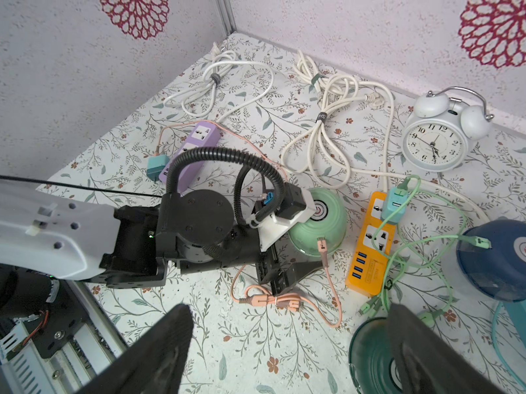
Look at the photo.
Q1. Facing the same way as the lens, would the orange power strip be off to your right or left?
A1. right

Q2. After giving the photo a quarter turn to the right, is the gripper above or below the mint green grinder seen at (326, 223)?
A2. above

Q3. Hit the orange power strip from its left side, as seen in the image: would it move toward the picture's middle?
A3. no

